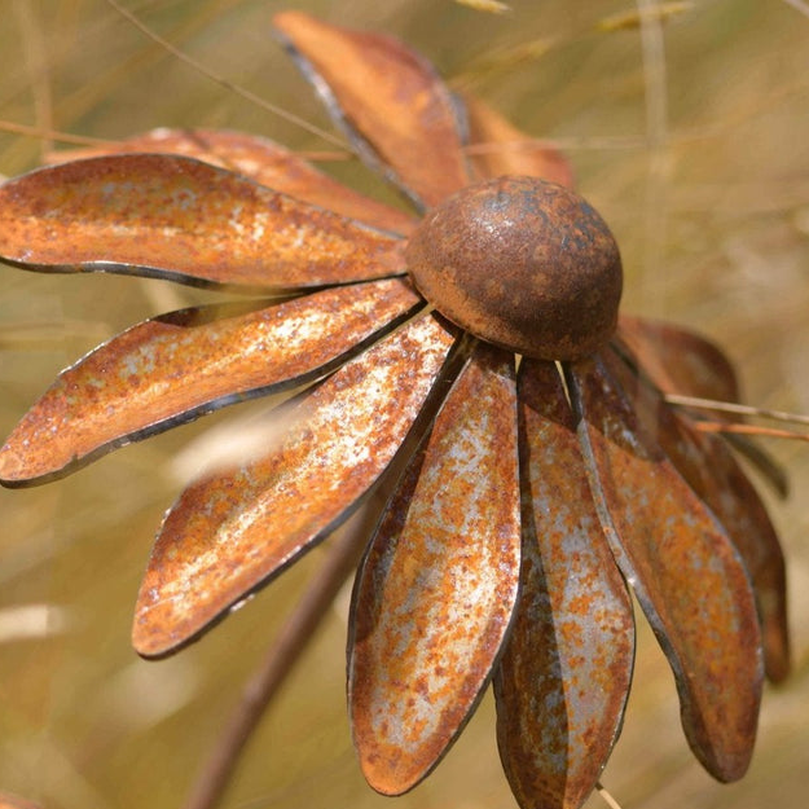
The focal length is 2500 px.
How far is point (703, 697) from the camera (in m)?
0.436
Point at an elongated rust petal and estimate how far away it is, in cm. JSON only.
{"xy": [562, 618], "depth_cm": 42.5}
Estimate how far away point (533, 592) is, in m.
0.425
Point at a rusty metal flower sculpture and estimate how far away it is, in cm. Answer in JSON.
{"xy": [420, 425], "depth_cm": 43.5}
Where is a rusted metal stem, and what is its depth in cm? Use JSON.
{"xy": [256, 704], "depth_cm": 51.0}
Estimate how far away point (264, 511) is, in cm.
41.9
